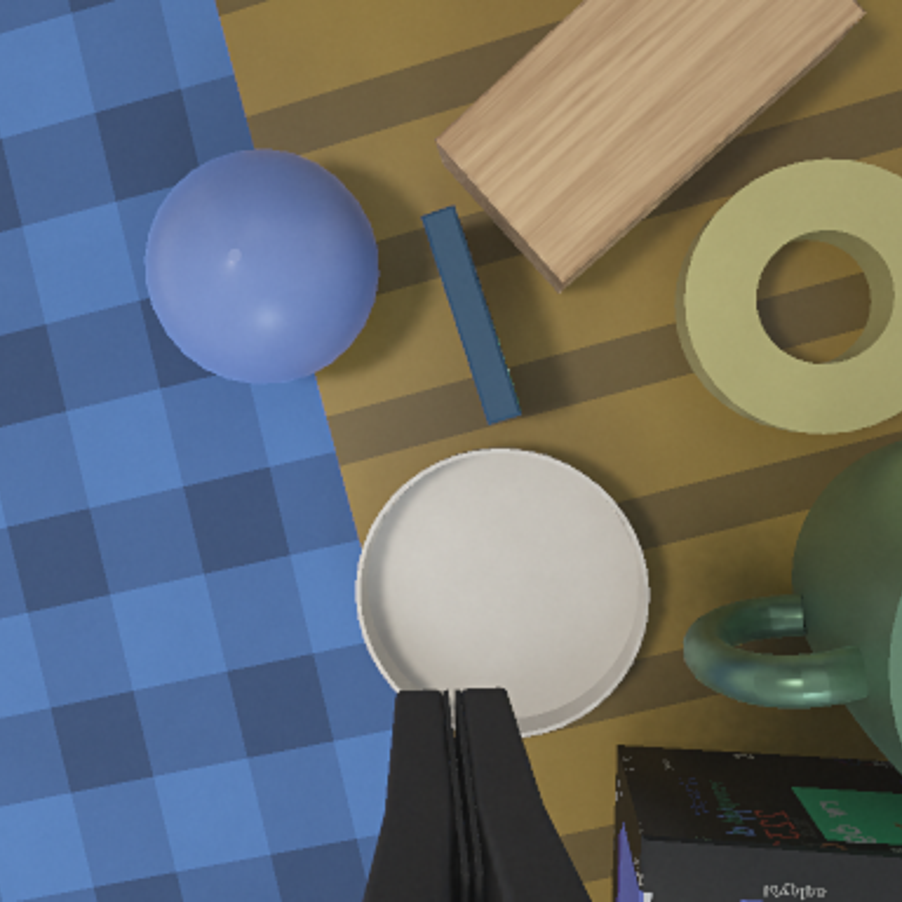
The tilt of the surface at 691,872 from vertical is 90 deg.
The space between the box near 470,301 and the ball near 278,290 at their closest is 13 millimeters.
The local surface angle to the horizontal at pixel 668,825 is 89 deg.
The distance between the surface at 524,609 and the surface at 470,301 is 87 millimeters.
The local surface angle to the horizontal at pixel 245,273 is 9 deg.
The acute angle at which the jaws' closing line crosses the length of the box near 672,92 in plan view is 40 deg.
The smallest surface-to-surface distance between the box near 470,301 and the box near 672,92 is 7 millimeters.
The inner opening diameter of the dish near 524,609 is 72 millimeters.
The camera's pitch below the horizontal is 85 deg.
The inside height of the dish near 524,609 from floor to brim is 13 millimeters.
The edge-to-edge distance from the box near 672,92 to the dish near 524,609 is 41 millimeters.
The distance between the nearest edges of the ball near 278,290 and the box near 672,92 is 23 millimeters.
